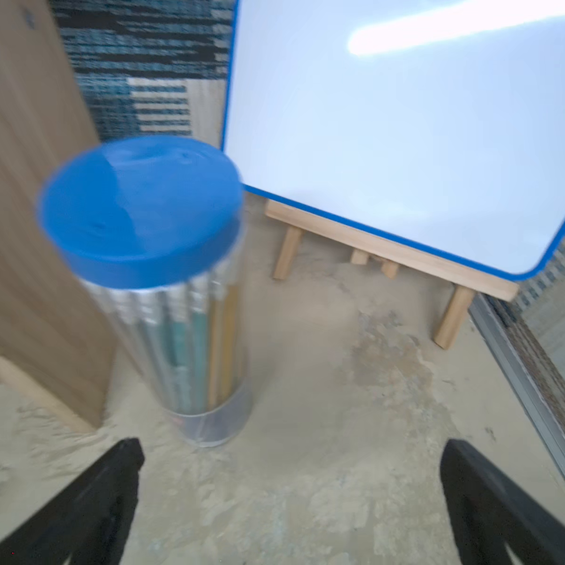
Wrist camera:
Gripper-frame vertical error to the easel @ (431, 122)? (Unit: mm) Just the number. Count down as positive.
-80
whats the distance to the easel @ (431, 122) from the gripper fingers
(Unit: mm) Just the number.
248
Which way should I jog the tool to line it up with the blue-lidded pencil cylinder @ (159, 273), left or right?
left
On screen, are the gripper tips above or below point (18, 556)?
above
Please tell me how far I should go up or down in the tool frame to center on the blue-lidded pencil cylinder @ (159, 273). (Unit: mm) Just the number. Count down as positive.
-45
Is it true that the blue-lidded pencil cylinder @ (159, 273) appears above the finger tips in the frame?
yes
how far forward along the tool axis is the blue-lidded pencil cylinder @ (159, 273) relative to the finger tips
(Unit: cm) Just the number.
2.8
